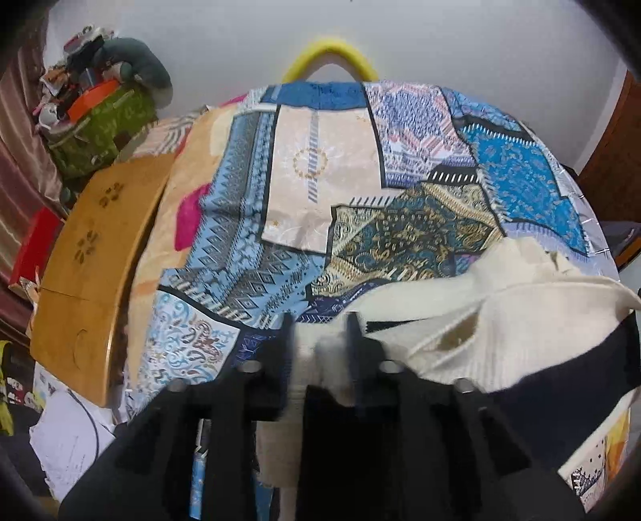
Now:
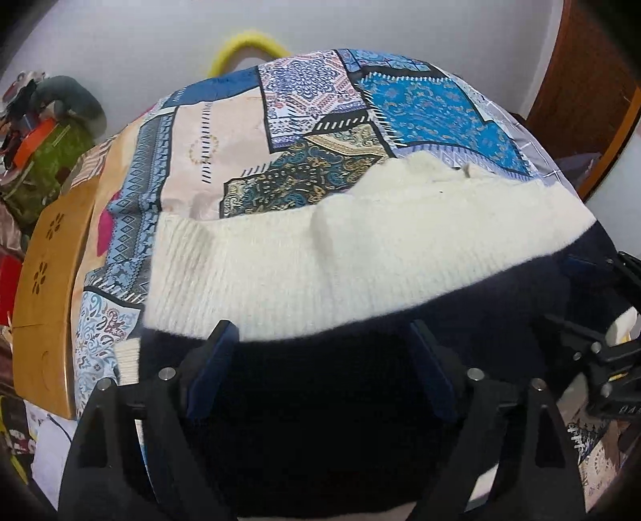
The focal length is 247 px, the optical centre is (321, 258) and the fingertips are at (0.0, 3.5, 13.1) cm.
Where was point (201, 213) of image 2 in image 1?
[307, 233]
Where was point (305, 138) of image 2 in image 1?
[422, 185]
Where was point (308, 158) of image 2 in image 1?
[424, 207]
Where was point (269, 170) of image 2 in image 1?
[385, 209]
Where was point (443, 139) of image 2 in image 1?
[537, 218]
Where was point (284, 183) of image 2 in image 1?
[404, 230]
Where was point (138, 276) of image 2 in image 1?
[234, 288]
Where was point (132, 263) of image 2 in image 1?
[230, 274]
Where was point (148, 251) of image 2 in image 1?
[245, 262]
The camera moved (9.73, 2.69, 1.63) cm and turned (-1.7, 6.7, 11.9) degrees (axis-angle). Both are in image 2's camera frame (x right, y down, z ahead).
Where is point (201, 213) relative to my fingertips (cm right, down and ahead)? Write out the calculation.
Match in image 1: (307, 233)
Lens distortion: too large to triangulate
Depth ≈ 29.2 cm
Right of the camera ≈ -15.7 cm
Down from the camera ≈ -5.9 cm
Offset = (right, down, depth) - fingertips = (-15.7, -5.9, 29.2) - (0.0, 3.5, 13.1) = (-15.7, -9.4, 16.1) cm
Would the fingertips close on that exact spot? no
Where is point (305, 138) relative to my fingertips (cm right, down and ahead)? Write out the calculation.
Match in image 1: (422, 185)
Lens distortion: too large to triangulate
Depth ≈ 29.6 cm
Right of the camera ≈ -2.1 cm
Down from the camera ≈ -15.7 cm
Offset = (right, down, depth) - fingertips = (-2.1, -15.7, 29.6) - (0.0, 3.5, 13.1) = (-2.1, -19.2, 16.5) cm
Would the fingertips close on that exact spot? no
